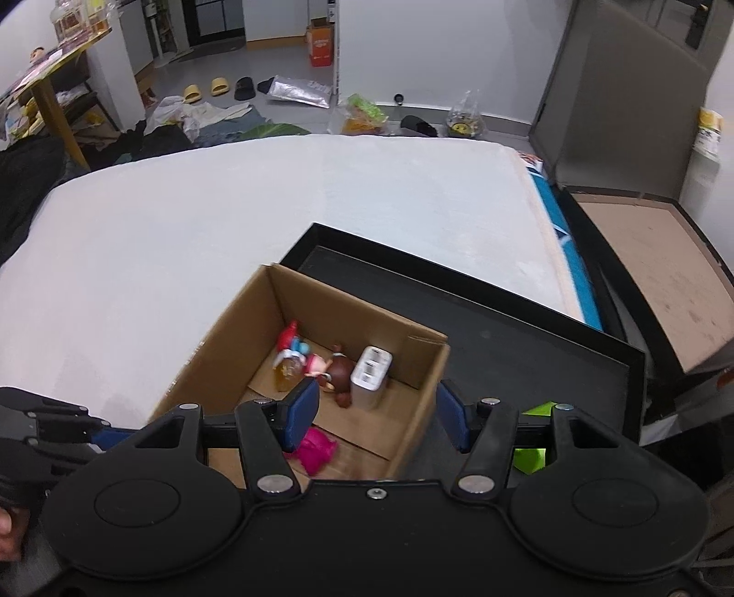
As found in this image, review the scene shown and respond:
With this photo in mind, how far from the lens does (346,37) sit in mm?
1054

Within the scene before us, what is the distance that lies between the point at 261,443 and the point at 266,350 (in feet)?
0.80

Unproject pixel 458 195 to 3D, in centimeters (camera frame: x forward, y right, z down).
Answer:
(45.1, 11.3, -14.9)

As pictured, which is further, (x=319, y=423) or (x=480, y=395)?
(x=480, y=395)

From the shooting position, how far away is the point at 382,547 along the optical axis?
0.04 metres

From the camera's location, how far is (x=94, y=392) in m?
0.28

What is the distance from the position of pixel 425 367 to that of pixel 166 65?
3146mm

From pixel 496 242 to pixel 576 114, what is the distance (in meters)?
0.37

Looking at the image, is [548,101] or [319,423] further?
[548,101]

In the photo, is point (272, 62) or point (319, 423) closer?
point (319, 423)

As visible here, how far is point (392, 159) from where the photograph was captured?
491 mm

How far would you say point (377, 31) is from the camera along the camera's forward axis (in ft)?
3.38

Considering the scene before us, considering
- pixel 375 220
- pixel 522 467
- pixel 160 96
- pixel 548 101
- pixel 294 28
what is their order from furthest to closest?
pixel 294 28 > pixel 160 96 > pixel 548 101 > pixel 375 220 > pixel 522 467

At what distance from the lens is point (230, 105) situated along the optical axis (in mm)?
1425

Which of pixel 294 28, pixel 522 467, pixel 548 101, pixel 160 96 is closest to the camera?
pixel 522 467

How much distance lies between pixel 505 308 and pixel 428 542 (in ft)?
1.09

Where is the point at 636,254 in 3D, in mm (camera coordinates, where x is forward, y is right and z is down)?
(451, 438, -82)

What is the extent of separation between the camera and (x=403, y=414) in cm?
28.5

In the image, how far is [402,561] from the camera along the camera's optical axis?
1.55 inches

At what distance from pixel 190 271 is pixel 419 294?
27.5cm

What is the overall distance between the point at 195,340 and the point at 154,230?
0.21m

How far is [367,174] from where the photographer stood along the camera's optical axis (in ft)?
1.54

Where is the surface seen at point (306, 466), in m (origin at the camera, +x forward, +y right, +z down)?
(0.252, -0.058, 0.134)
